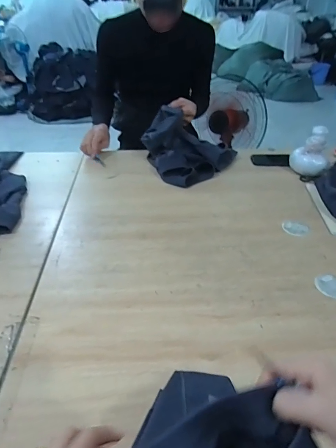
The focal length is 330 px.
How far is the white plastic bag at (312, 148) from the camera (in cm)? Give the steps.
Edge pixels: (314, 126), (314, 176)
True span ≈ 15.7 cm
Span in pixels = 176 - 126 = 50 px
Distance from the camera = focal length × true span / span in pixels = 330 × 15.7 / 50 = 103.6 cm
